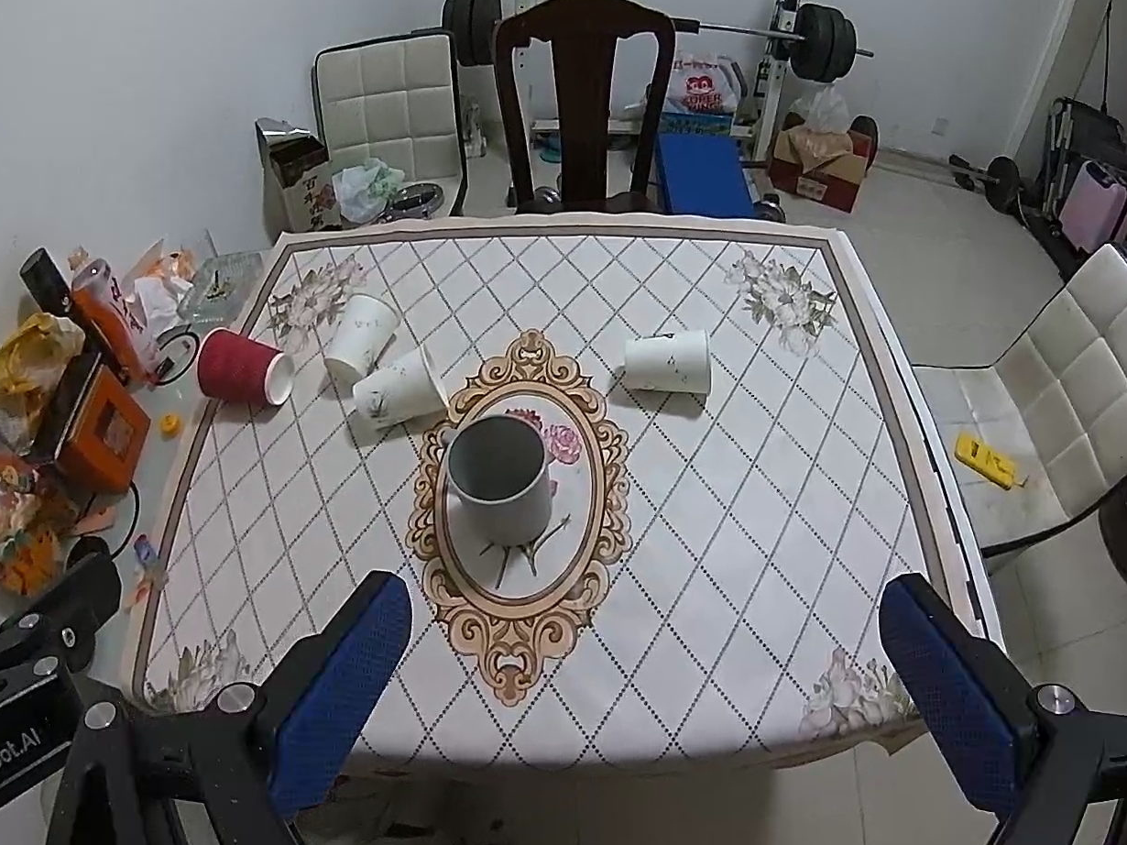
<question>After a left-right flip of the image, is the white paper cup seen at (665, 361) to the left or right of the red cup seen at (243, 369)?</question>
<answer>left</answer>
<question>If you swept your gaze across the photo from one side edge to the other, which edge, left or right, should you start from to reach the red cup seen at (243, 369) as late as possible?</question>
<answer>right</answer>
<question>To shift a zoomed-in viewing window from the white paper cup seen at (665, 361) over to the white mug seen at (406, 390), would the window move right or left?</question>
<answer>left</answer>
